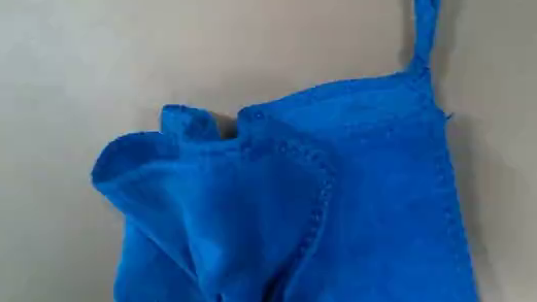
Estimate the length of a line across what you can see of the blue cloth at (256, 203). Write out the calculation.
Real size ≈ 11.7 cm
Opposite edges: (126, 221), (452, 178)
Apparent size = √((452 − 126)² + (221 − 178)²) = 329 px
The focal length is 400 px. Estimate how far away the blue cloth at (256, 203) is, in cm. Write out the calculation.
Depth = focal length × real size / apparent size = 400 × 11.7 / 329 = 14.2 cm
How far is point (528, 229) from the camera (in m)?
0.123
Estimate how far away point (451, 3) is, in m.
0.122
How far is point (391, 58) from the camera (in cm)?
13.1
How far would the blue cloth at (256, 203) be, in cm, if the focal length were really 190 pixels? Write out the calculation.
Depth = focal length × real size / apparent size = 190 × 11.7 / 329 = 6.8 cm
